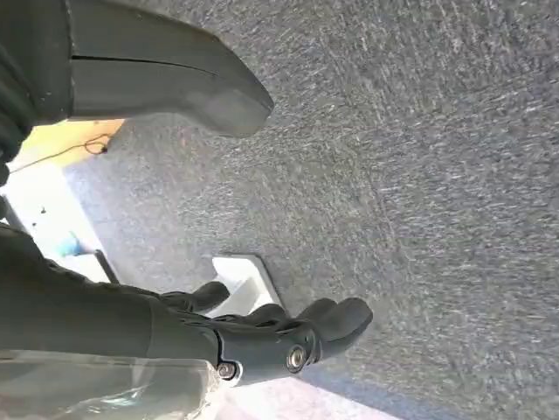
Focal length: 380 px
Input: Which object, the point at [314, 235] or the point at [545, 108], has more distance to the camera?
Output: the point at [314, 235]
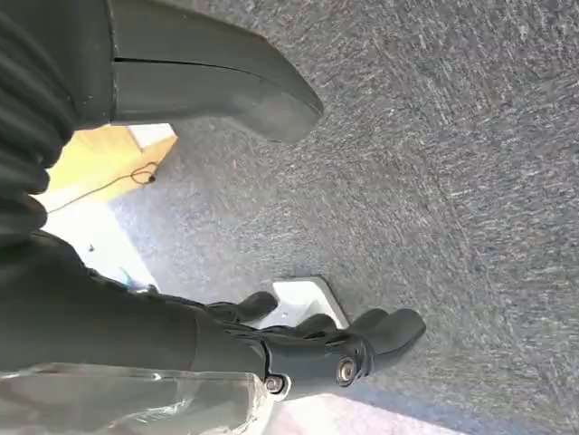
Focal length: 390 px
Input: Which object, the point at [77, 149] or the point at [404, 145], has more distance to the camera?
Output: the point at [77, 149]
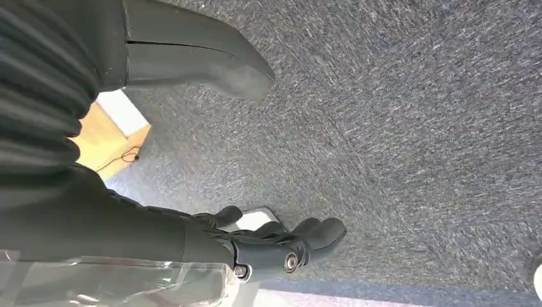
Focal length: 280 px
Input: Which object, the point at [266, 175] or the point at [339, 293], has more distance to the camera?
Output: the point at [339, 293]
